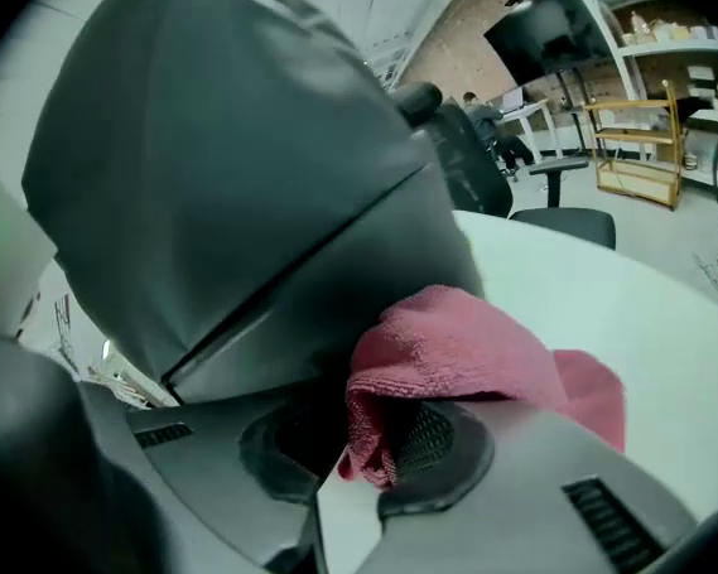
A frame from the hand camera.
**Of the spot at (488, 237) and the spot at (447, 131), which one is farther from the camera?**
The spot at (447, 131)

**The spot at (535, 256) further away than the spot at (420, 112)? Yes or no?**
No

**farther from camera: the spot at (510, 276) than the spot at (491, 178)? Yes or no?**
No

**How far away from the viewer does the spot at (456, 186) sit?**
About 0.650 m

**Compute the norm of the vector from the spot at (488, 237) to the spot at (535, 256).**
About 0.085 m

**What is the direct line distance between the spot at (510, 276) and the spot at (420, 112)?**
About 0.781 m

